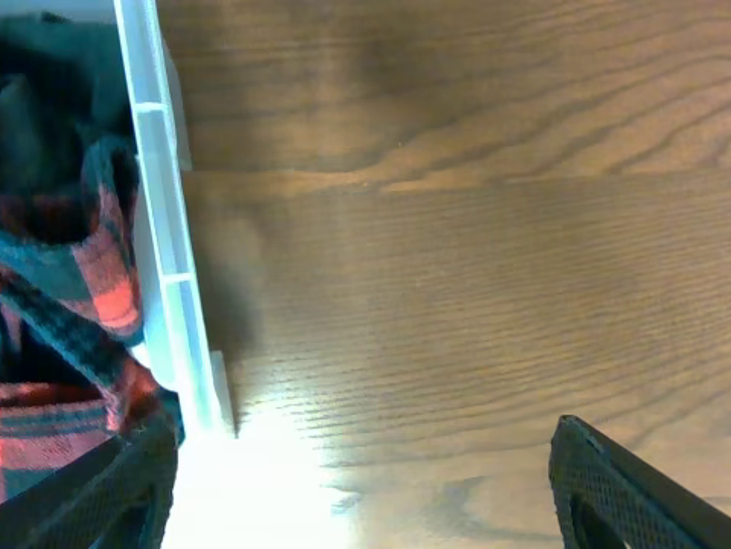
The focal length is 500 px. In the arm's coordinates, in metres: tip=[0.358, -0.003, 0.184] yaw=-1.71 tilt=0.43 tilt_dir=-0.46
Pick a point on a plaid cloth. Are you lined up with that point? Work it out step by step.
Plaid cloth: at (12, 380)
Spot straight below the gripper: (315, 325)
Gap right in the picture ≈ -0.114 m
Gap up in the picture ≈ -0.007 m
Picture right, in the arm's axes = (cos(yaw), sin(yaw)) = (cos(-1.71), sin(-1.71)) = (-0.139, -0.990)
Picture up, in the arm's axes = (-sin(yaw), cos(yaw)) = (0.990, -0.139)
Move = gap right × picture right + gap up × picture up = -0.114 × (-0.139, -0.990) + (-0.007) × (0.990, -0.139) = (0.009, 0.114) m
Target = tip + move = (0.358, -0.003) + (0.009, 0.114) = (0.367, 0.111) m
Length of the move = √(0.009² + 0.114²) = 0.114 m
Lined up (within 0.02 m)? 0.114 ≥ 0.02, so no
